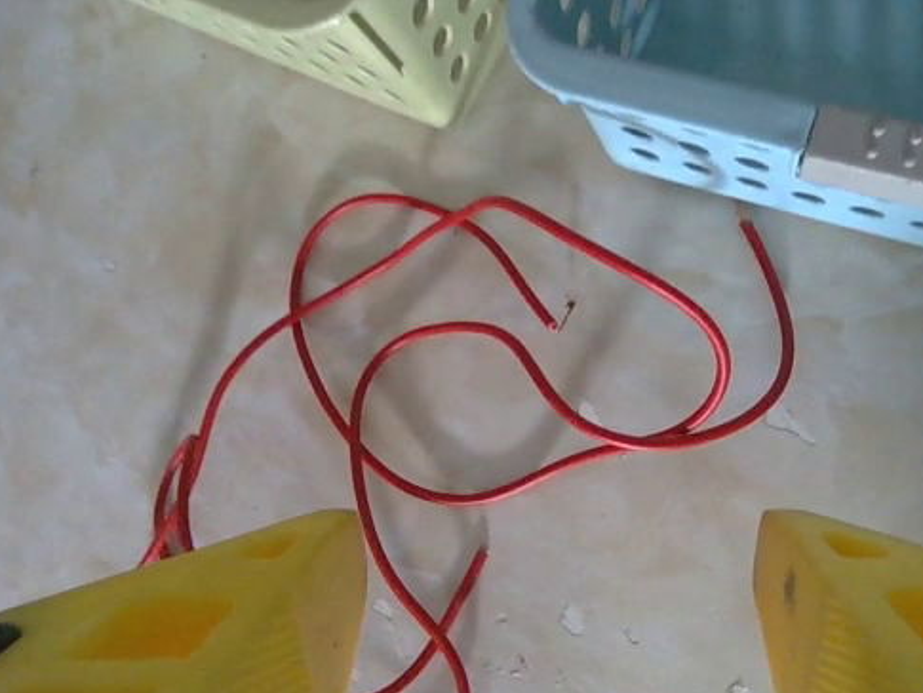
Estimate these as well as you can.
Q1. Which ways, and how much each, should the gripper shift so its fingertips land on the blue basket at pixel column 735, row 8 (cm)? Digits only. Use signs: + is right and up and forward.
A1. (5.5, 4.4, 17.2)

